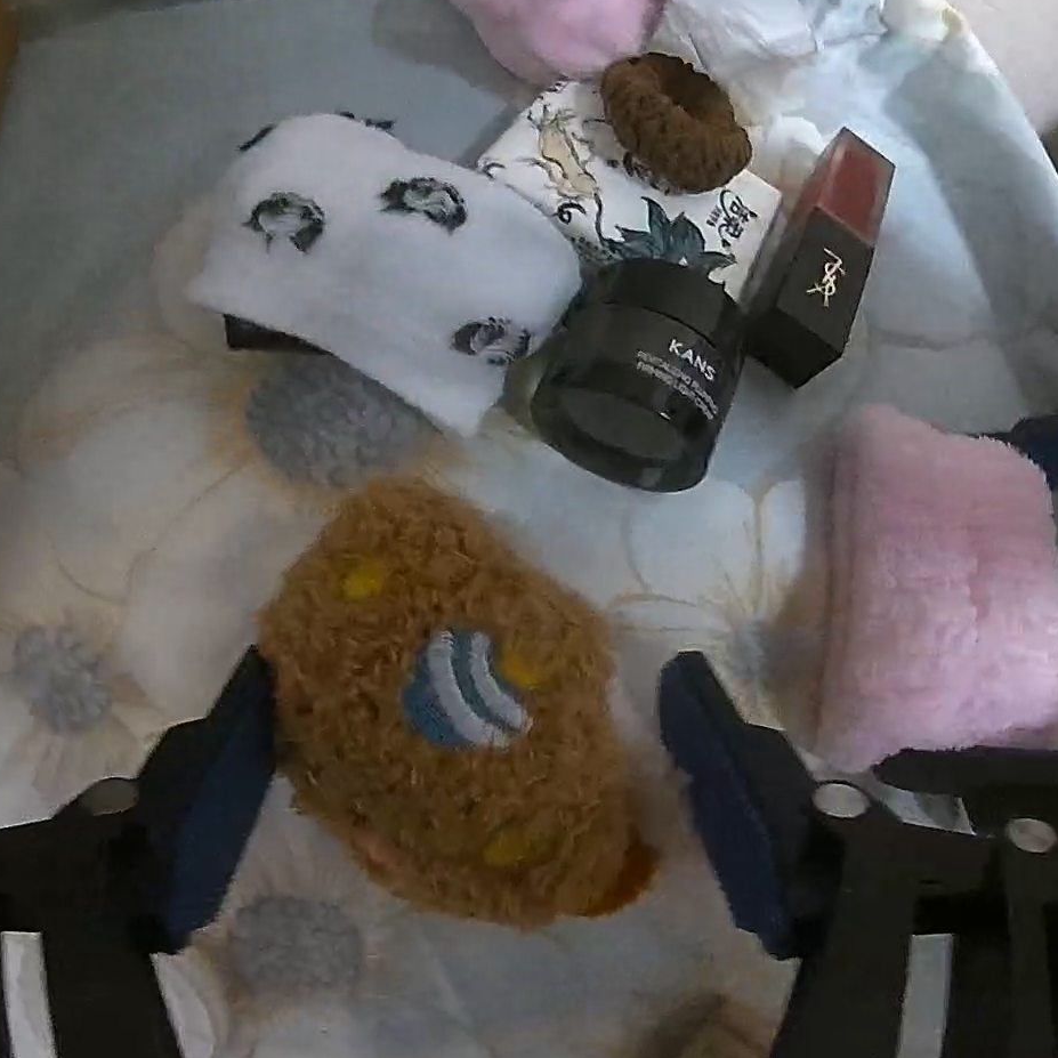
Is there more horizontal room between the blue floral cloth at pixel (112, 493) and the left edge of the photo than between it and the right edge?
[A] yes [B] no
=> [B] no
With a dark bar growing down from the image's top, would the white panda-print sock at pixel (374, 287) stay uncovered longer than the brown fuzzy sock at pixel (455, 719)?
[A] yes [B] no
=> [B] no
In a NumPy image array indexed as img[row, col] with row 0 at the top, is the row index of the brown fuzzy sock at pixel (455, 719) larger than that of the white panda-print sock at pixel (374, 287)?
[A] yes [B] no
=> [A] yes
